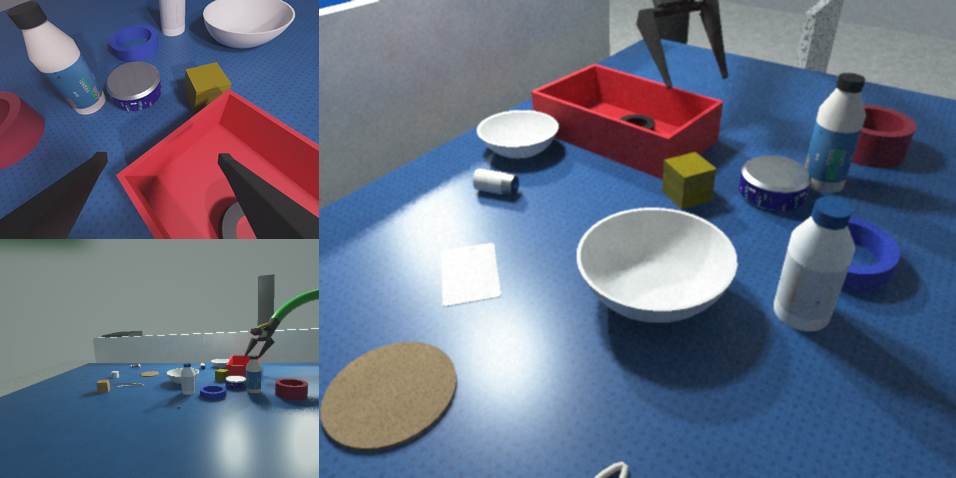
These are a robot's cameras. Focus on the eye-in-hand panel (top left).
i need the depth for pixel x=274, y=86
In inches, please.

roughly 9.8 in

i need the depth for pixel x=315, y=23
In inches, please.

roughly 12.9 in

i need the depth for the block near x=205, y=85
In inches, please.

roughly 8.0 in

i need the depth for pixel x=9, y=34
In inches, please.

roughly 18.2 in

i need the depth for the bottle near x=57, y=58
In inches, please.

roughly 7.1 in

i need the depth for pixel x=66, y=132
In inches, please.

roughly 9.6 in

